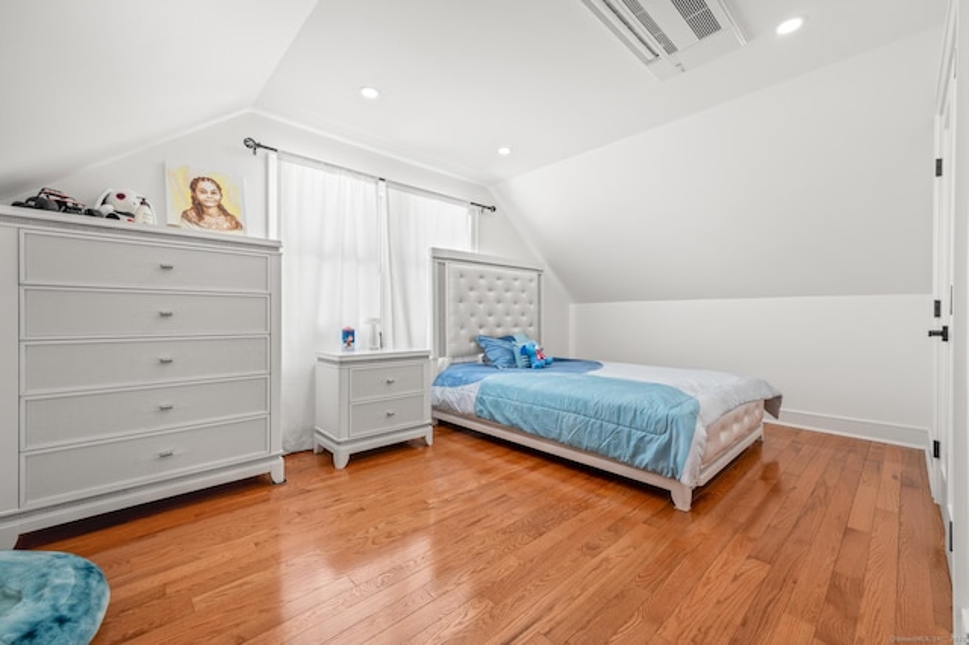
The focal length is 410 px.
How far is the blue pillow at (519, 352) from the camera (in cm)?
374.8
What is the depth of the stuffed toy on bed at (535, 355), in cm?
375.8
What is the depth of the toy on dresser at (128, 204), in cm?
218.6
